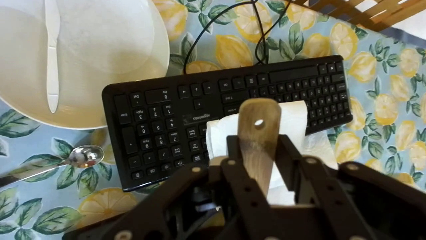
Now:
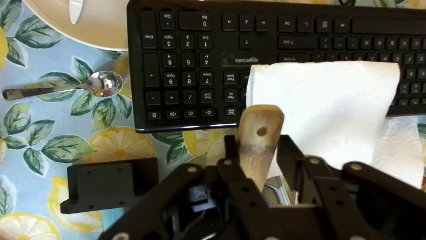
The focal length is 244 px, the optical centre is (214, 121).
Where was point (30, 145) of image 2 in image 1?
[20, 226]
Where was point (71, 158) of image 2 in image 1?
[62, 228]
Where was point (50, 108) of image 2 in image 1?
[36, 187]
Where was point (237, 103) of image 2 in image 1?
[201, 150]
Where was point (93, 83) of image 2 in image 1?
[77, 158]
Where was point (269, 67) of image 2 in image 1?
[220, 121]
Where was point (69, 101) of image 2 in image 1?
[54, 177]
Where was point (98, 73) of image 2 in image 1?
[80, 148]
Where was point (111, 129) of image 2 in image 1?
[97, 192]
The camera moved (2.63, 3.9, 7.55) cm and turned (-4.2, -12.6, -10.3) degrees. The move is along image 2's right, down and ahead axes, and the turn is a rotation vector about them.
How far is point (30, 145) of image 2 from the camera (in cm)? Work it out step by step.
Same point in image 1: (20, 226)
Lens distortion: small
Without the rotation = (20, 226) rotated by (4.2, 12.6, 10.3) degrees = (87, 167)
Shift in x = 87 - 30 = 57 px
Pixels from centre = 87 - 214 = -127 px
Depth = (focal length * move right - pixels from centre * move ahead) / shift = (244 * 2.63 - (-127) * 7.55) / 57 = (641.72 - (-958.85)) / 57 = 1600.57 / 57 = 28.1 cm
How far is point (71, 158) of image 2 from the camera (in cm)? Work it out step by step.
Same point in image 1: (62, 228)
Lens distortion: small
Without the rotation = (62, 228) rotated by (4.2, 12.6, 10.3) degrees = (118, 177)
Shift in x = 118 - 71 = 47 px
Pixels from centre = 118 - 214 = -96 px
Depth = (focal length * move right - pixels from centre * move ahead) / shift = (244 * 2.63 - (-96) * 7.55) / 47 = (641.72 - (-724.8)) / 47 = 1366.52 / 47 = 29.1 cm
